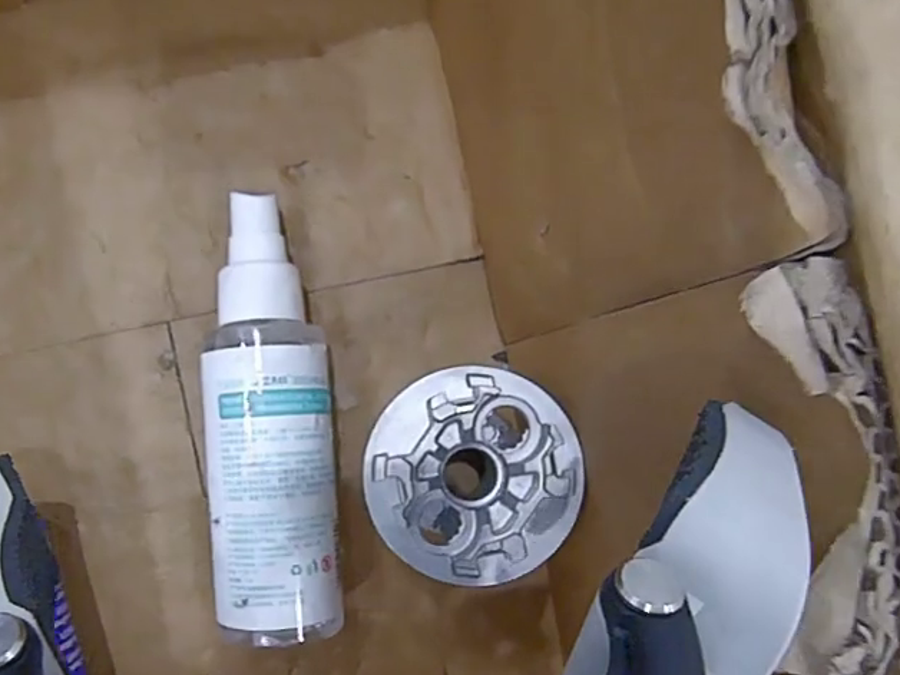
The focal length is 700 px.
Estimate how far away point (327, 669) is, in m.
0.23
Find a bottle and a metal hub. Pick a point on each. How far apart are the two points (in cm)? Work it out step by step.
Bottle: pixel (265, 381), depth ≈ 19.8 cm
Metal hub: pixel (475, 482), depth ≈ 18.6 cm
Gap across the image ≈ 6.4 cm
Depth gap = 19.8 - 18.6 = 1.2 cm
Total distance = √(gap across the image² + depth gap²) = √(6.4² + 1.2²) = 6.5 cm
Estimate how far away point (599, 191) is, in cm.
14.1
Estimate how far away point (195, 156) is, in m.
0.23
